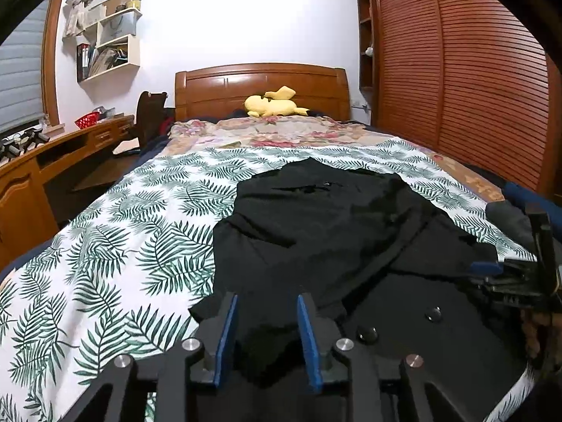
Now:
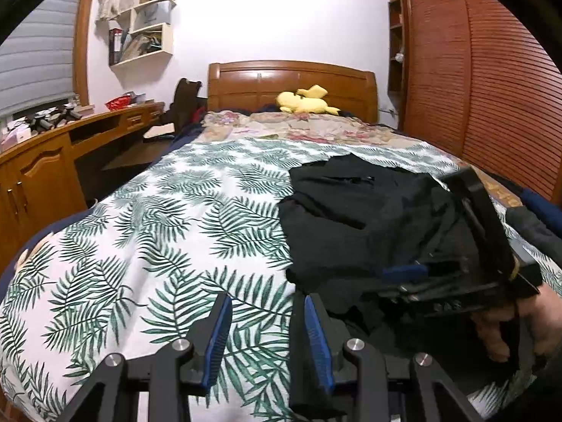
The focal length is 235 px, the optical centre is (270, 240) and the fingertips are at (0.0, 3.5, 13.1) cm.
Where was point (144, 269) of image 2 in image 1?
[77, 311]
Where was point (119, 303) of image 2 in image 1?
[55, 346]
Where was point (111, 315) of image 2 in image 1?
[50, 357]
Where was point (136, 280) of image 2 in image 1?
[69, 323]
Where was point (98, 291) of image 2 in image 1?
[47, 330]
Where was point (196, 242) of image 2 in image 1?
[130, 276]
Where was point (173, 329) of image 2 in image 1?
[96, 373]
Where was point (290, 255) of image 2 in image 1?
[215, 289]
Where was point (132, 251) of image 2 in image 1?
[71, 291]
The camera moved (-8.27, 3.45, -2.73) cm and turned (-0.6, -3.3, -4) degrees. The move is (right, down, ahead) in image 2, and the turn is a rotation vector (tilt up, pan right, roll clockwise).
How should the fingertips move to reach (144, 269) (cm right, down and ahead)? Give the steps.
Match in image 1: (77, 311)
Lens distortion: too large to triangulate
Depth ≈ 25.1 cm
Right of the camera ≈ -15.2 cm
Down from the camera ≈ 3.5 cm
Offset = (right, down, depth) - fingertips = (-15.2, 3.5, 25.1) - (0.0, 3.5, 13.1) = (-15.2, 0.0, 12.0) cm
Would the fingertips close on that exact spot? no
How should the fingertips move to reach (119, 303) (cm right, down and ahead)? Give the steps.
Match in image 1: (55, 346)
Lens distortion: too large to triangulate
Depth ≈ 19.4 cm
Right of the camera ≈ -15.2 cm
Down from the camera ≈ 6.4 cm
Offset = (right, down, depth) - fingertips = (-15.2, 6.4, 19.4) - (0.0, 3.5, 13.1) = (-15.2, 2.9, 6.3) cm
Would the fingertips close on that exact spot? no
